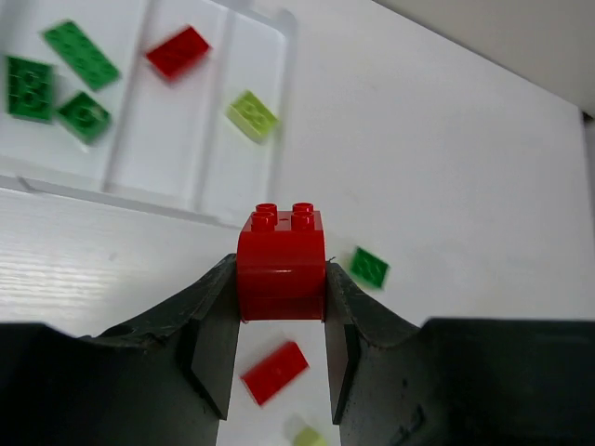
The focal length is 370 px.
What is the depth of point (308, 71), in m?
0.47
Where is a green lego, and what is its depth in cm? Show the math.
Pixel: (30, 79)
Opposite edges: (29, 60), (29, 118)
Span in pixels = 118 - 60 = 58 px
True span ≈ 4.8 cm
Distance = focal length · true span / span in pixels = 370 · 4.8 / 58 = 30.6 cm
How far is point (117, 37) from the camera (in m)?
0.36
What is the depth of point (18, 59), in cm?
30.3
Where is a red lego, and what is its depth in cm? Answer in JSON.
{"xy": [282, 262], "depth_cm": 13.1}
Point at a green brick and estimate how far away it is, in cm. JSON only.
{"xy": [67, 39], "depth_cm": 33.4}
